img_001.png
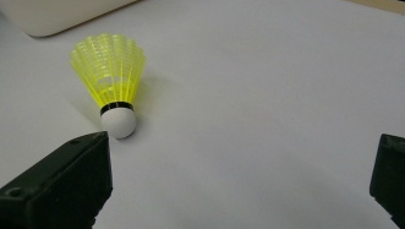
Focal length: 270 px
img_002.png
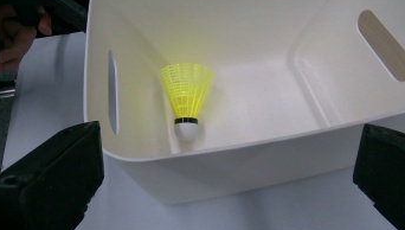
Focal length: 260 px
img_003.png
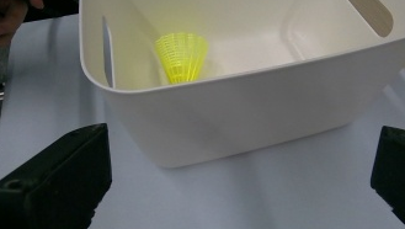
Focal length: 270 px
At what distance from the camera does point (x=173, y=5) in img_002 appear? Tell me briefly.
That's 0.263 metres.

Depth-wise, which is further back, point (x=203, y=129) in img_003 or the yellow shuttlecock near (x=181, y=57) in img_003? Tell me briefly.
The yellow shuttlecock near (x=181, y=57) in img_003 is the more distant one.

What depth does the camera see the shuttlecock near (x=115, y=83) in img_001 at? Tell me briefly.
0.221 metres.

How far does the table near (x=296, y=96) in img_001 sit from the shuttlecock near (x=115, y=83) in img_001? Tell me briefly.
I get 0.155 metres.

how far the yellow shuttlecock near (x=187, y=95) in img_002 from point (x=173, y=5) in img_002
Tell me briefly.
Roughly 0.095 metres in a straight line.

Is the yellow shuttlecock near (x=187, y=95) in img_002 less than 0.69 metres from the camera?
yep

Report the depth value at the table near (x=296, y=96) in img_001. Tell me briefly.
The camera is 0.233 metres from the table near (x=296, y=96) in img_001.

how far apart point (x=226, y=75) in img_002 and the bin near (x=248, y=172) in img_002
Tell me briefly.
0.180 metres or so.

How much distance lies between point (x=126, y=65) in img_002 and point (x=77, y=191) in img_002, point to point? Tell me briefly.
Roughly 0.206 metres in a straight line.

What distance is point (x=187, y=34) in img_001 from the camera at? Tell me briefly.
I'd say 0.333 metres.

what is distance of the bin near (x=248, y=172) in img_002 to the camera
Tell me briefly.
It's 0.194 metres away.

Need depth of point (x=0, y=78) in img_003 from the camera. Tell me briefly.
Around 1.231 metres.

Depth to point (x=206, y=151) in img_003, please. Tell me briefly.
Close to 0.252 metres.

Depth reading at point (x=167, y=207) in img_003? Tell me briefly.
Looks like 0.263 metres.

